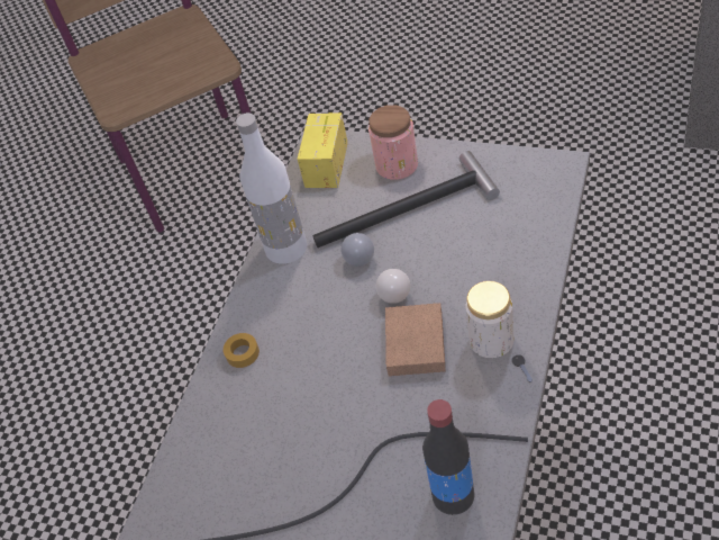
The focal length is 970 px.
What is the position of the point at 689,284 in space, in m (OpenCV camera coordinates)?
(0.905, 0.039, 2.658)

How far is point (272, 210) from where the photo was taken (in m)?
1.590

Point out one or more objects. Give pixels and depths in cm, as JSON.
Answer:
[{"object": "jar", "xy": [490, 320], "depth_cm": 142.9}, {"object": "box", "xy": [322, 151], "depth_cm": 174.8}, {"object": "ball", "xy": [393, 286], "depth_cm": 156.0}]

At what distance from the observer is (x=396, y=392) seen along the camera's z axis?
4.895 ft

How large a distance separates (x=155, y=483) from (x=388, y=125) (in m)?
0.718

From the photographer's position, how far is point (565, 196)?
1695 mm

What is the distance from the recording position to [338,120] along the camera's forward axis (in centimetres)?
179.4

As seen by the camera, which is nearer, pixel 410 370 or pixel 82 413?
pixel 410 370

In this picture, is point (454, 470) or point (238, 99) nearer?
point (454, 470)

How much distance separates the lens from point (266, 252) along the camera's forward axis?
1691 mm

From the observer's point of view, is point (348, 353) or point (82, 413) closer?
point (348, 353)

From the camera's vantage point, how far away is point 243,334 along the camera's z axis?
5.193ft

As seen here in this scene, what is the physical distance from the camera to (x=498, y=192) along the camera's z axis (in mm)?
1707

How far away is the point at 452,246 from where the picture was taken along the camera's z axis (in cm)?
166.0

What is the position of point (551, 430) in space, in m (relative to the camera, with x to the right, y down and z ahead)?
(0.482, 0.403, 2.438)

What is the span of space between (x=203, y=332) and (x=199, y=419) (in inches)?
51.42

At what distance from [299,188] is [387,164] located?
0.575 ft

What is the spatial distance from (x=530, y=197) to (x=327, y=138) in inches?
15.03
